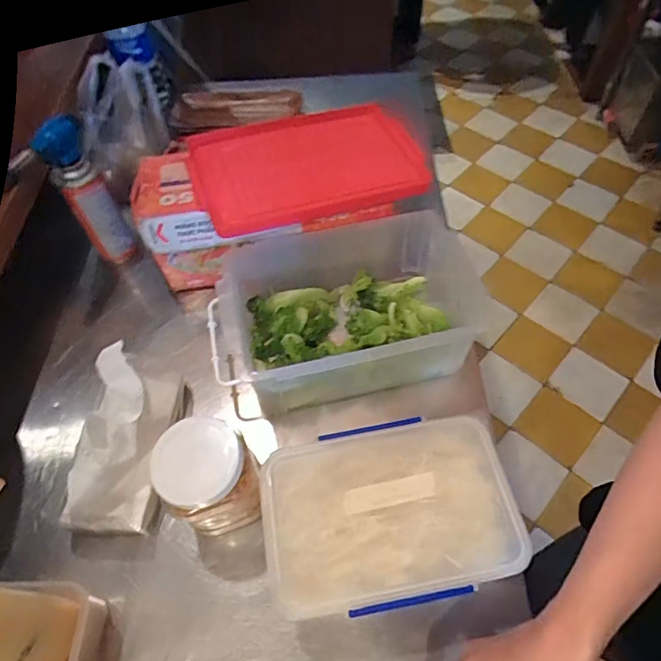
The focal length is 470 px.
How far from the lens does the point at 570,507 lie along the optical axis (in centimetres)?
142.4

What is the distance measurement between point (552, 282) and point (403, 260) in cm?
142.9

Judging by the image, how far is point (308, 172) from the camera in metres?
0.647

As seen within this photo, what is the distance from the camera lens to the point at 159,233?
636 millimetres

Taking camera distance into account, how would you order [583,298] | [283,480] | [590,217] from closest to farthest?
[283,480] → [583,298] → [590,217]

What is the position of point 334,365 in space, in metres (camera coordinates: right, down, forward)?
(0.005, 0.039, 0.532)

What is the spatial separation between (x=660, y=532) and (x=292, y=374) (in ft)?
1.176

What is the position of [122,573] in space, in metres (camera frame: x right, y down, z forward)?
(-0.241, 0.281, 0.541)

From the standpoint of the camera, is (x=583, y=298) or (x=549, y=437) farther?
(x=583, y=298)

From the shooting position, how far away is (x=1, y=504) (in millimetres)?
591

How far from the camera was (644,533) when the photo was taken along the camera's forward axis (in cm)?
34.8

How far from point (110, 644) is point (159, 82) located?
1009mm

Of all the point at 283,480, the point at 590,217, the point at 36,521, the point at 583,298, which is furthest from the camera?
the point at 590,217

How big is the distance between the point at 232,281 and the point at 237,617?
39.2cm

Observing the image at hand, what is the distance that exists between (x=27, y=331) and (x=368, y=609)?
1.969 ft

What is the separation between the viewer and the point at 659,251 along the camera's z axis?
6.740 ft

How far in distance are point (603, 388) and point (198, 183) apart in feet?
5.228

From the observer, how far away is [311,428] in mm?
648

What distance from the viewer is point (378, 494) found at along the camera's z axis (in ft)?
1.579

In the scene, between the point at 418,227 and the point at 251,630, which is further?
the point at 418,227

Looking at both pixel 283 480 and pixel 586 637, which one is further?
pixel 283 480

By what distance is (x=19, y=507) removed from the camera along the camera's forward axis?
1.981 ft

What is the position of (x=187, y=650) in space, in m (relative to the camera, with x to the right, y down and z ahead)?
(-0.151, 0.338, 0.493)
